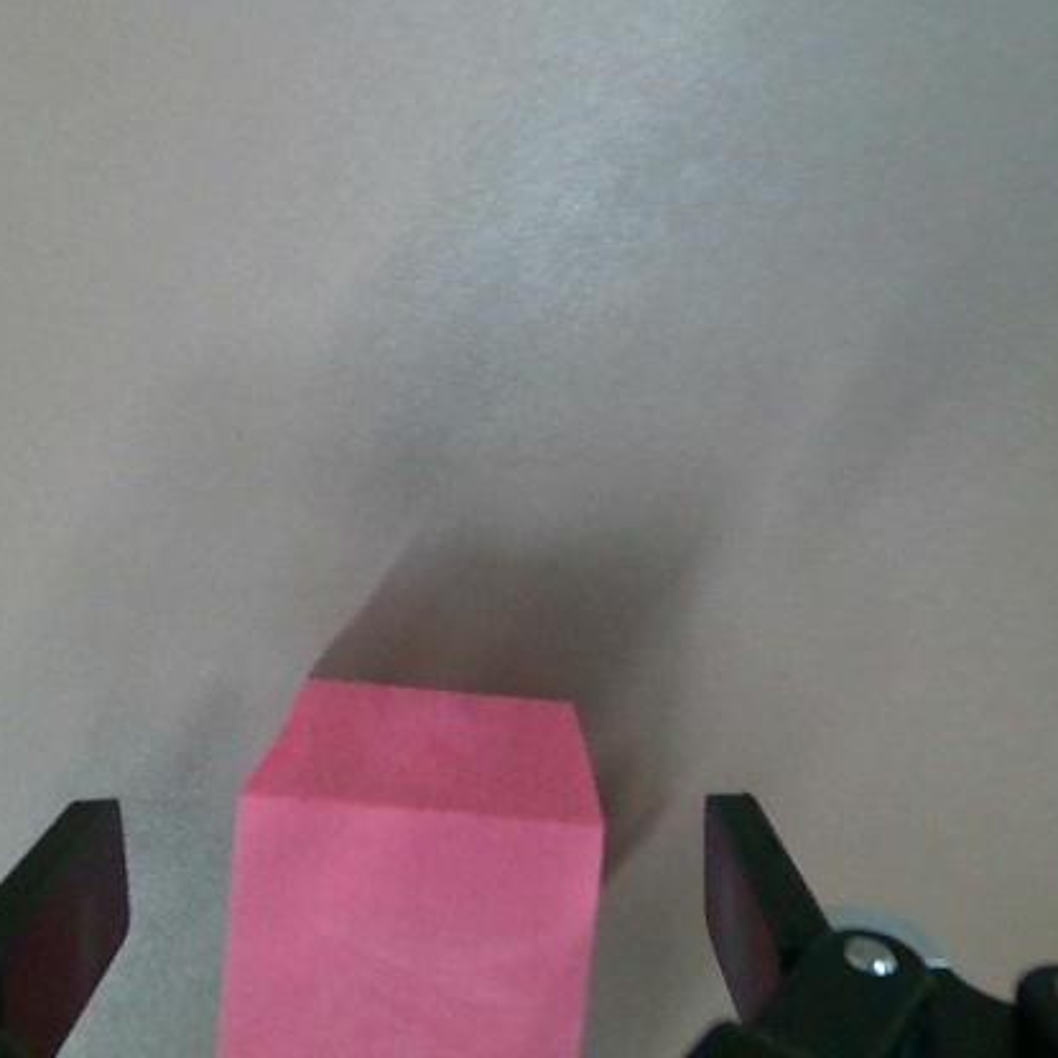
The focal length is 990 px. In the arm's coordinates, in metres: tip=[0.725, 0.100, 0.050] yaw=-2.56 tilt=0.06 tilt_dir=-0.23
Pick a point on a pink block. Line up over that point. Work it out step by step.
Pink block: pixel (416, 840)
Where the gripper would land: (417, 809)
Offset right in the image ≈ 0.001 m
Offset up in the image ≈ -0.003 m
Image right, in the arm's axes = (cos(yaw), sin(yaw)) = (cos(-2.56), sin(-2.56)) = (-0.836, -0.549)
Image up, in the arm's axes = (-sin(yaw), cos(yaw)) = (0.549, -0.836)
Move = offset right × image right + offset up × image up = 0.001 × (-0.836, -0.549) + (-0.003) × (0.549, -0.836) = (-0.002, 0.002) m
New position = tip + move = (0.725, 0.100) + (-0.002, 0.002) = (0.723, 0.102) m
Length of the move = √((-0.002)² + 0.002²) = 0.003 m
Lined up to begin with (within 0.02 m)? 0.003 < 0.02, so yes
